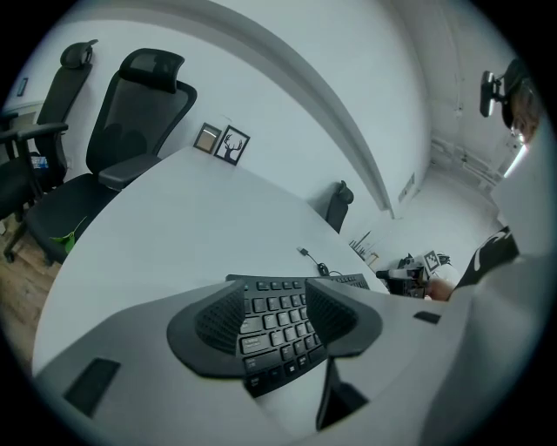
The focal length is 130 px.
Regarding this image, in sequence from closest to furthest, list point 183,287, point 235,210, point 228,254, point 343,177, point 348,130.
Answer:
1. point 183,287
2. point 228,254
3. point 235,210
4. point 348,130
5. point 343,177

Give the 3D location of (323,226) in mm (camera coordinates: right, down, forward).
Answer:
(275, 29, 774)

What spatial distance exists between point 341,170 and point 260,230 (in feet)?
3.700

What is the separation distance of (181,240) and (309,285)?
0.597ft

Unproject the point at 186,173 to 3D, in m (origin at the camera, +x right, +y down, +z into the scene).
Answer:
(-0.268, -0.139, 0.328)

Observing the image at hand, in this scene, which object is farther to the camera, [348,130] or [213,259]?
[348,130]

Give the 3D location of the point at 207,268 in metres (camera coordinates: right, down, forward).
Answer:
(-0.096, 0.065, 0.161)

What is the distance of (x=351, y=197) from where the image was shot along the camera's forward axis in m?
1.225

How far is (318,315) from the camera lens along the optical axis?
0.076 metres

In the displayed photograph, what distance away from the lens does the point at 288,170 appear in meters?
0.936

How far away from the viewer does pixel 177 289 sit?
11.4cm

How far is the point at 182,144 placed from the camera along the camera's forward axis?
0.569 meters

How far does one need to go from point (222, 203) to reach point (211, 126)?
1.927ft

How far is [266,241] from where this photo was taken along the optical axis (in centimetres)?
30.0

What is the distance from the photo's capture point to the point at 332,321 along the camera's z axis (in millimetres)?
62

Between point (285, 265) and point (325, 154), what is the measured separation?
39.48 inches

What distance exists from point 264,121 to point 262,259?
2.652ft

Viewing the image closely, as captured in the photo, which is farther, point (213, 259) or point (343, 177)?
point (343, 177)

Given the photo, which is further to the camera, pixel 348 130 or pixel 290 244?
pixel 348 130

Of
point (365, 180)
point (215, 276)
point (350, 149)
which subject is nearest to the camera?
point (215, 276)

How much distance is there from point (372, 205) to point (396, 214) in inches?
35.77

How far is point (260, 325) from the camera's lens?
0.113 m

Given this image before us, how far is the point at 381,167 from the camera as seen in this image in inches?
42.67
